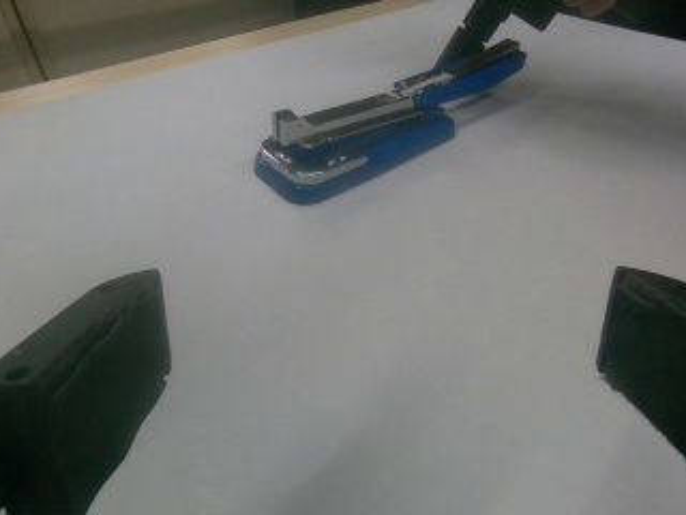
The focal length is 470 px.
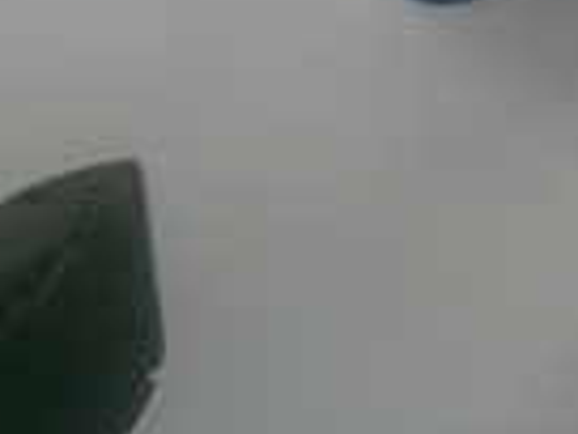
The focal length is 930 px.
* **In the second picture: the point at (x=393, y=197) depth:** 204 millimeters
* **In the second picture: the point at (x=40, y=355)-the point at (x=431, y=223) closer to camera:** The point at (x=40, y=355)
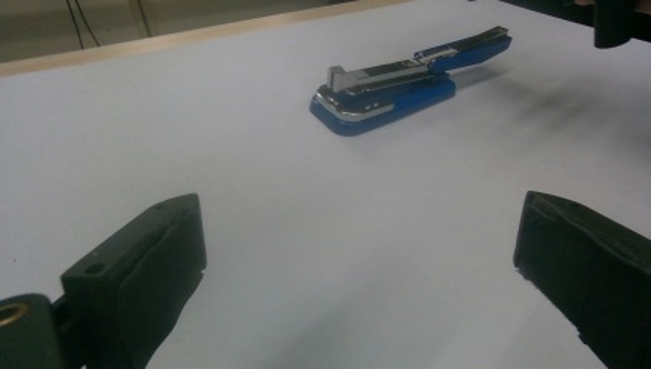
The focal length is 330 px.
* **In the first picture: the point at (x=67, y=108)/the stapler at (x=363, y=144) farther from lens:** The point at (x=67, y=108)
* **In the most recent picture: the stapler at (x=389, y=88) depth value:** 271 millimeters
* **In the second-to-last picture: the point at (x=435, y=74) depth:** 229 millimeters
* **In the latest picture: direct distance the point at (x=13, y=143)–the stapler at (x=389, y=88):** 278 millimeters
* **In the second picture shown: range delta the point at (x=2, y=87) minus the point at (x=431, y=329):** 64 millimeters
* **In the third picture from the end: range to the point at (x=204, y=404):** 169 millimeters
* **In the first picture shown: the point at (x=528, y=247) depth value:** 237 millimeters
